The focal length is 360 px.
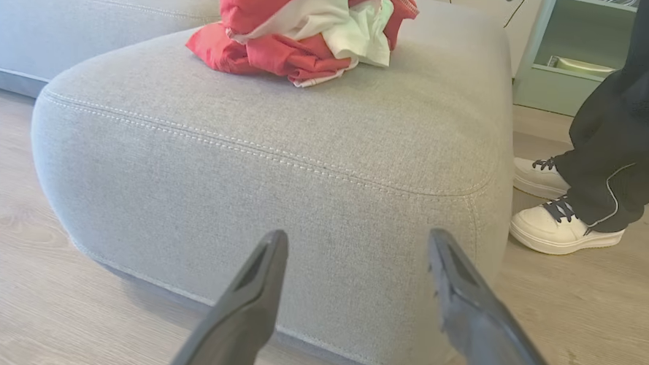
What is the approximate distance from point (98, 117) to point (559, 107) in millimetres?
1581

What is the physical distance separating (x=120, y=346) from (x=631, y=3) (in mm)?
1717

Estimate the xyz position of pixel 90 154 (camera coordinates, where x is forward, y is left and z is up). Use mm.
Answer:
(399, 243, 29)

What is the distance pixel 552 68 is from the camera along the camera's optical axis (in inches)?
52.10

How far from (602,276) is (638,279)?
0.262ft

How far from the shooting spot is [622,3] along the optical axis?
1.145 meters

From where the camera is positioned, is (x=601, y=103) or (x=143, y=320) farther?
(x=601, y=103)

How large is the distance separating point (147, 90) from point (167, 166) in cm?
8.8

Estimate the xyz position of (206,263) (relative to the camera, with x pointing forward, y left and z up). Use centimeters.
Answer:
(40.5, 12.9, -9.0)

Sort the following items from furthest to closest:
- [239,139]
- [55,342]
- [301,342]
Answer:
[55,342] > [301,342] > [239,139]

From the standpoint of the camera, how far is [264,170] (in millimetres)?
328

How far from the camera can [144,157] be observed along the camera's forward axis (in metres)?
0.373

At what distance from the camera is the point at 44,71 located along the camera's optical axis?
981 mm

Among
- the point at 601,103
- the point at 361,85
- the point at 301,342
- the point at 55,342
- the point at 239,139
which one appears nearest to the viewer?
the point at 239,139

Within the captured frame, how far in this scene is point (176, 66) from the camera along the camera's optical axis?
417 mm

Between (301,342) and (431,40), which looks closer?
(301,342)

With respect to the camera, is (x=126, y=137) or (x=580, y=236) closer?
(x=126, y=137)

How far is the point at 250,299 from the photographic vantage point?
82 mm

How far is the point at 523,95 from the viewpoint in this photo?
1402 millimetres

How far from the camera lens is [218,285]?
1.379 feet

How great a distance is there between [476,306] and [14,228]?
88.4 centimetres

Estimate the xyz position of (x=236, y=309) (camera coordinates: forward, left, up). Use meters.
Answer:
(0.080, 0.019, -0.028)

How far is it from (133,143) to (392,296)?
292 mm
